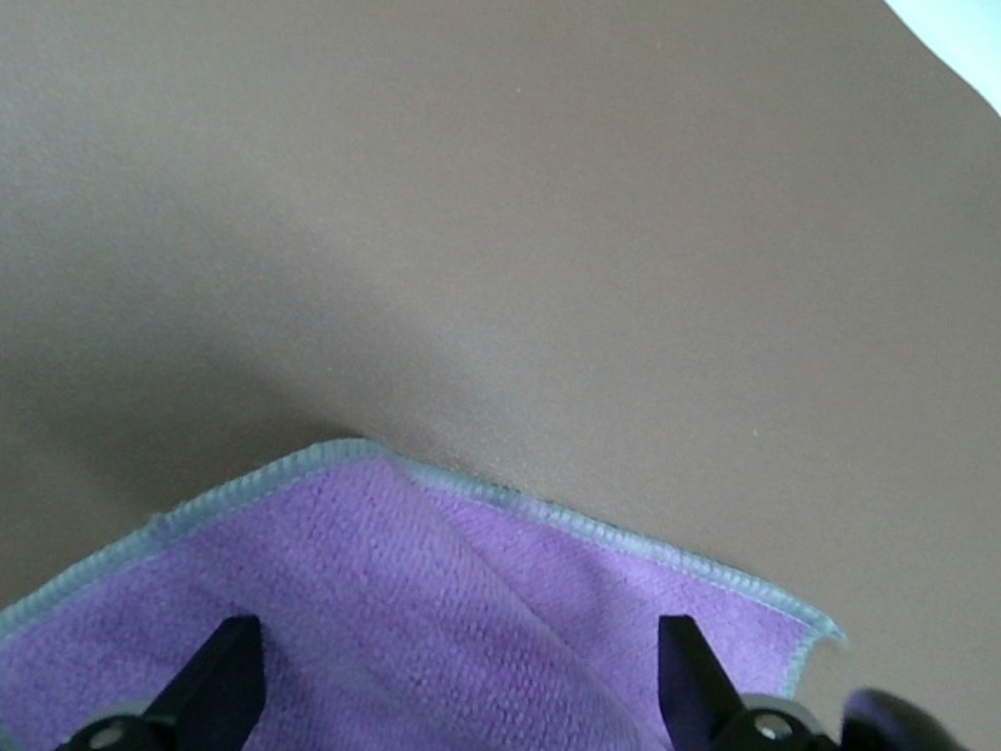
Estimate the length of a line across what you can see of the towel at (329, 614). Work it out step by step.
True span ≈ 19.5 cm
Edge pixels: (6, 611), (830, 619)
Apparent span = √((830 - 6)² + (619 - 611)²) = 824 px
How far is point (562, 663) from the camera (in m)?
0.149
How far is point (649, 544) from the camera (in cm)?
16.8
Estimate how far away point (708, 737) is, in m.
0.111
